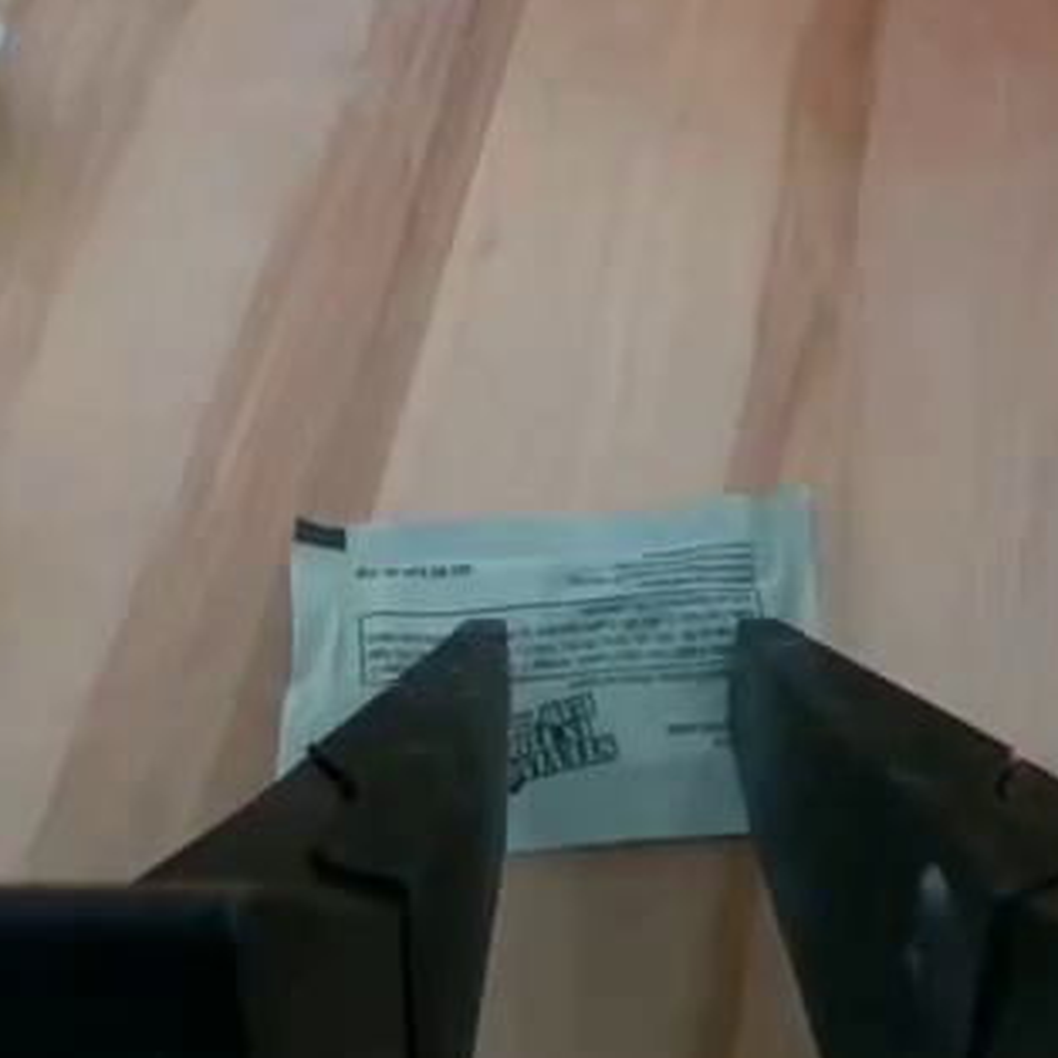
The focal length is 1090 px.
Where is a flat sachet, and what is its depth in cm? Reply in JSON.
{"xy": [559, 674], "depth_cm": 10.0}
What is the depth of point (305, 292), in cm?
11.4
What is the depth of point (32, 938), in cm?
3.4
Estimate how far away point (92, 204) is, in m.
0.119
